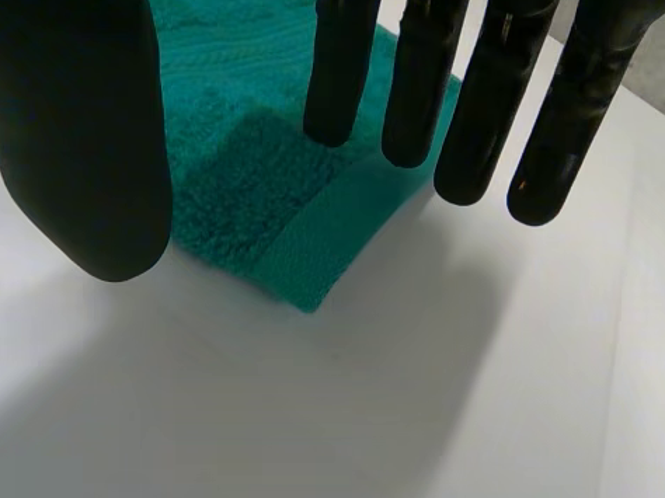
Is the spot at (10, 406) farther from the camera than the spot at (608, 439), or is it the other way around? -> spot at (608, 439)
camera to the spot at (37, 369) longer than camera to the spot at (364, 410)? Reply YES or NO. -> NO.
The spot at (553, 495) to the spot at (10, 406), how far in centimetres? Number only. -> 12.9
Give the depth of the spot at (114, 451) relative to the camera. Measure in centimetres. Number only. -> 10.3
